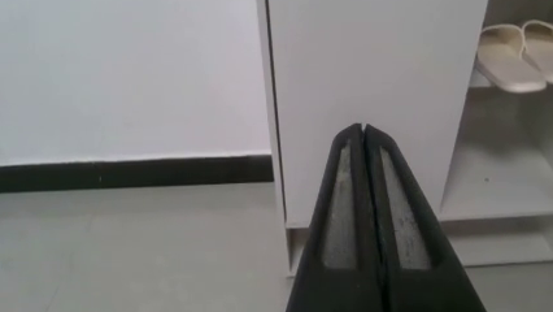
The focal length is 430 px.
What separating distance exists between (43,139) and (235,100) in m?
0.348

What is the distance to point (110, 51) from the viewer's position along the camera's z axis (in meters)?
0.689

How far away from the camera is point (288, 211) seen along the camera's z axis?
564 millimetres

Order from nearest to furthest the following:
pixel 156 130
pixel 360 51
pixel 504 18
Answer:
pixel 360 51, pixel 504 18, pixel 156 130

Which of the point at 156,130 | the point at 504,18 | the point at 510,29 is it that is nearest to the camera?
the point at 510,29

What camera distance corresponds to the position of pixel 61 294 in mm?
688

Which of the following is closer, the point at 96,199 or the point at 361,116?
the point at 361,116

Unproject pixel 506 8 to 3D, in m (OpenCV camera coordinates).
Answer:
(0.357, -0.230, 0.616)

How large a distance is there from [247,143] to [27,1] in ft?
1.271

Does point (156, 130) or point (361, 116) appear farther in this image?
point (156, 130)

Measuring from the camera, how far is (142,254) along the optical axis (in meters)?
0.730

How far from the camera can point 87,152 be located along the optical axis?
0.800 metres

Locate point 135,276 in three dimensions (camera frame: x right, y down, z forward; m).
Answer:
(-0.224, 0.192, 0.700)

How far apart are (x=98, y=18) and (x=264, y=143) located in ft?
1.068

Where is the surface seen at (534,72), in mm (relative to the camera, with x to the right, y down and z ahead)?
(305, -100, 468)

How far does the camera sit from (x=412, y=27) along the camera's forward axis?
40.7 cm

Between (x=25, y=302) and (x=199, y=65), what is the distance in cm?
45.0

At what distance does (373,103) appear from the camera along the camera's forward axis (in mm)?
461

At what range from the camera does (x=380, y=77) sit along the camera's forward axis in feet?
1.447

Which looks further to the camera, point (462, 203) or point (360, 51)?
point (462, 203)

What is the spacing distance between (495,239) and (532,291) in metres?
0.099

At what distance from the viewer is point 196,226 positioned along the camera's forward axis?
75.9cm

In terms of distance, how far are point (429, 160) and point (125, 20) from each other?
0.488 meters
